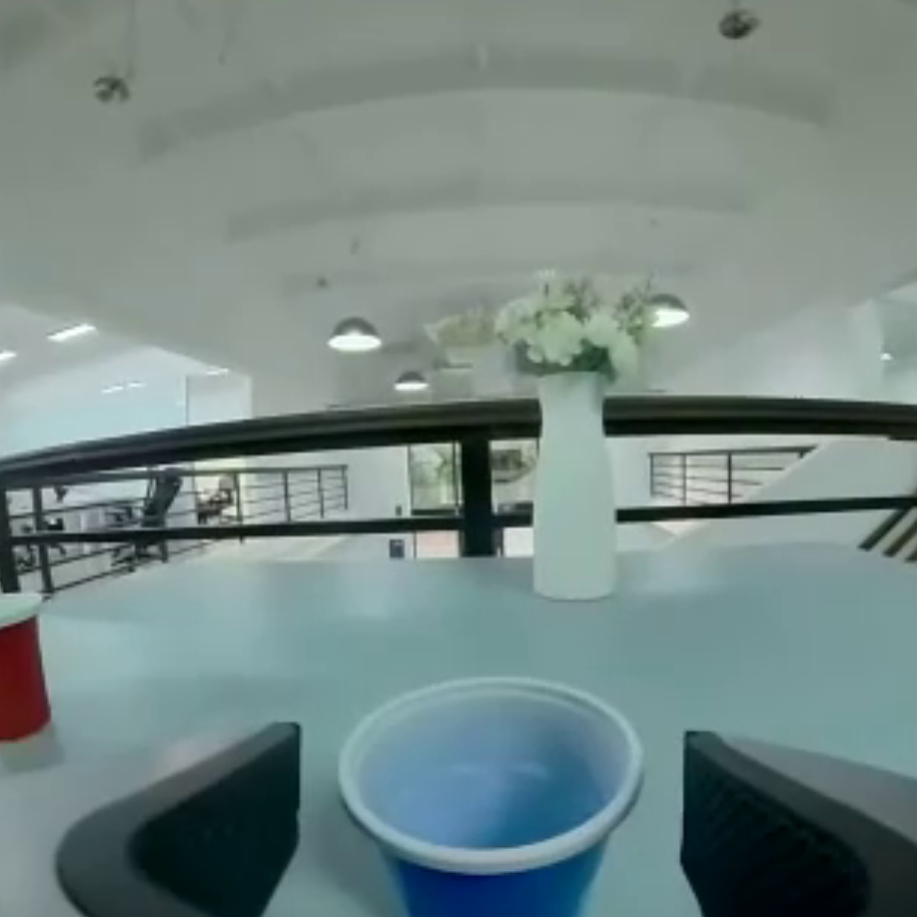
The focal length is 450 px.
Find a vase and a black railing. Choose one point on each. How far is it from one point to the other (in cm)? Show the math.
Vase: pixel (573, 465), depth ≈ 47.9 cm
Black railing: pixel (471, 424), depth ≈ 86.9 cm
Offset across the image ≈ 17.5 cm
Depth offset = 86.9 - 47.9 = 39.0 cm
Total distance = √(offset across the image² + depth offset²) = √(17.5² + 39.0²) = 42.7 cm
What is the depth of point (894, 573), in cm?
48.7
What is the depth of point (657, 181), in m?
3.556
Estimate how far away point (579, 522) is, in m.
0.478
